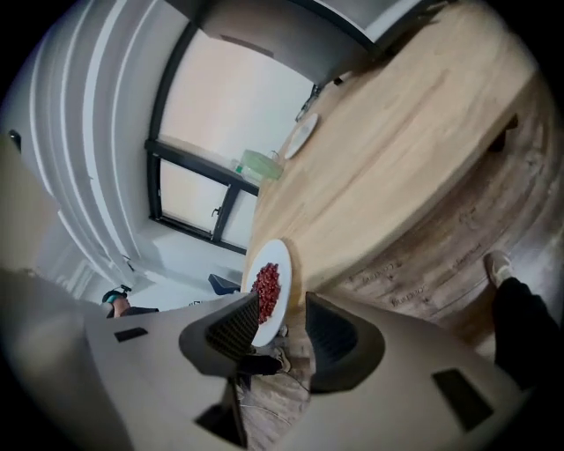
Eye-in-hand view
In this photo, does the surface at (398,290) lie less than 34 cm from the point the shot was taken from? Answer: no
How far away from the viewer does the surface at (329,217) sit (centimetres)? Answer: Roughly 13.9 cm.
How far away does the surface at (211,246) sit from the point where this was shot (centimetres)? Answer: The surface at (211,246) sits about 152.1 cm away.
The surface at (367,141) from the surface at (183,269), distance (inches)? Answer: I'd say 81.7 in.
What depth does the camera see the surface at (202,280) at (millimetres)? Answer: Looks like 1702 mm.
